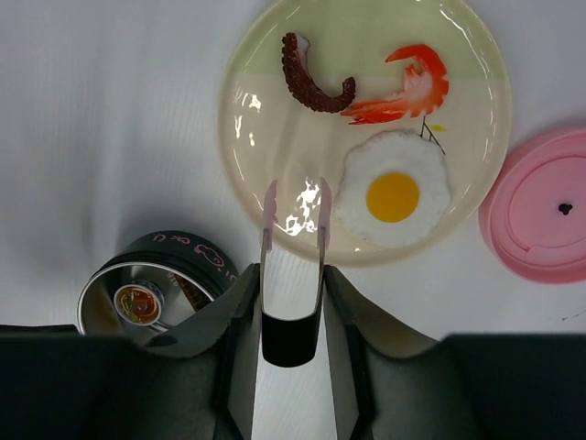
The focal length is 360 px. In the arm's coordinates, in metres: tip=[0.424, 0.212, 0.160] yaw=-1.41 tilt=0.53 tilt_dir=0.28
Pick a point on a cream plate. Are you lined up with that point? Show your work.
Cream plate: pixel (260, 137)
Going straight down, the gripper lands at: (292, 270)
Offset right in the image ≈ -0.034 m
Offset up in the image ≈ 0.038 m
Image right, in the arm's axes = (cos(yaw), sin(yaw)) = (cos(-1.41), sin(-1.41)) = (0.160, -0.987)
Image up, in the arm's axes = (-sin(yaw), cos(yaw)) = (0.987, 0.160)
Move = offset right × image right + offset up × image up = -0.034 × (0.160, -0.987) + 0.038 × (0.987, 0.160) = (0.032, 0.040) m
Target = tip + move = (0.424, 0.212) + (0.032, 0.040) = (0.456, 0.252) m
Distance to move = √(0.032² + 0.040²) = 0.051 m
Lined up (within 0.02 m)? 0.051 ≥ 0.02, so no
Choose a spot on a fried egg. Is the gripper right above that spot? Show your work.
Fried egg: pixel (394, 196)
Going straight down, the gripper lands at: (292, 270)
Offset right in the image ≈ 0.067 m
Offset up in the image ≈ -0.004 m
Image right, in the arm's axes = (cos(yaw), sin(yaw)) = (cos(-1.41), sin(-1.41)) = (0.160, -0.987)
Image up, in the arm's axes = (-sin(yaw), cos(yaw)) = (0.987, 0.160)
Move = offset right × image right + offset up × image up = 0.067 × (0.160, -0.987) + (-0.004) × (0.987, 0.160) = (0.007, -0.067) m
Target = tip + move = (0.424, 0.212) + (0.007, -0.067) = (0.431, 0.145) m
Distance to move = √(0.007² + (-0.067)²) = 0.067 m
Lined up (within 0.02 m)? 0.067 ≥ 0.02, so no
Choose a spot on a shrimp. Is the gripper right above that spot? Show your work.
Shrimp: pixel (406, 87)
Going straight down, the gripper lands at: (292, 270)
Offset right in the image ≈ 0.069 m
Offset up in the image ≈ 0.073 m
Image right, in the arm's axes = (cos(yaw), sin(yaw)) = (cos(-1.41), sin(-1.41)) = (0.160, -0.987)
Image up, in the arm's axes = (-sin(yaw), cos(yaw)) = (0.987, 0.160)
Move = offset right × image right + offset up × image up = 0.069 × (0.160, -0.987) + 0.073 × (0.987, 0.160) = (0.083, -0.056) m
Target = tip + move = (0.424, 0.212) + (0.083, -0.056) = (0.507, 0.156) m
Distance to move = √(0.083² + (-0.056)²) = 0.100 m
Lined up (within 0.02 m)? 0.100 ≥ 0.02, so no
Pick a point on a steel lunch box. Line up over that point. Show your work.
Steel lunch box: pixel (152, 275)
Going straight down, the gripper lands at: (292, 270)
Offset right in the image ≈ -0.139 m
Offset up in the image ≈ -0.085 m
Image right, in the arm's axes = (cos(yaw), sin(yaw)) = (cos(-1.41), sin(-1.41)) = (0.160, -0.987)
Image up, in the arm's axes = (-sin(yaw), cos(yaw)) = (0.987, 0.160)
Move = offset right × image right + offset up × image up = -0.139 × (0.160, -0.987) + (-0.085) × (0.987, 0.160) = (-0.106, 0.124) m
Target = tip + move = (0.424, 0.212) + (-0.106, 0.124) = (0.318, 0.336) m
Distance to move = √((-0.106)² + 0.124²) = 0.163 m
Lined up already (within 0.02 m)? 0.163 ≥ 0.02, so no
